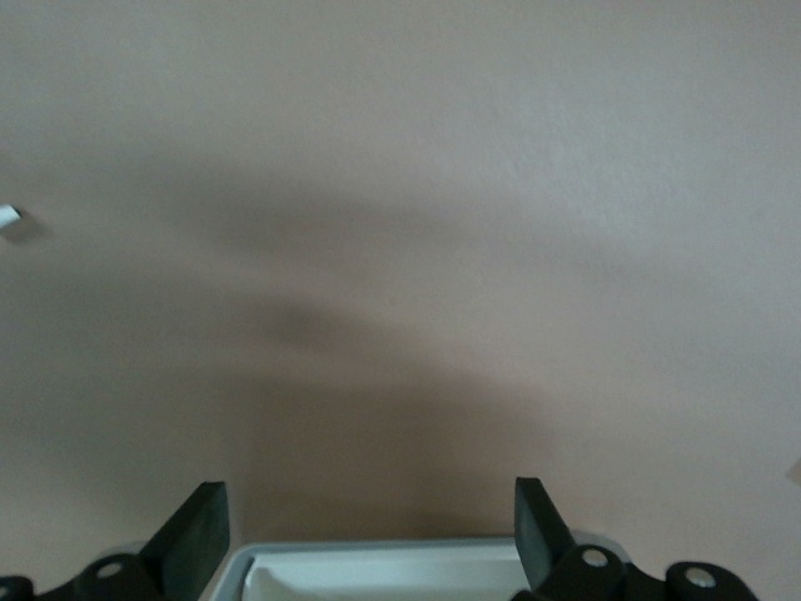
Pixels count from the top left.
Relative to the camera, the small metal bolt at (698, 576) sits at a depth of 3.7 in.
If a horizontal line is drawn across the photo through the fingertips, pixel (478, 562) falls below it.
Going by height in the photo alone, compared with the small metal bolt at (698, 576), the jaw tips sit higher.
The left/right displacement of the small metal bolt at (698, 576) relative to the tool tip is 2.7 in to the right.
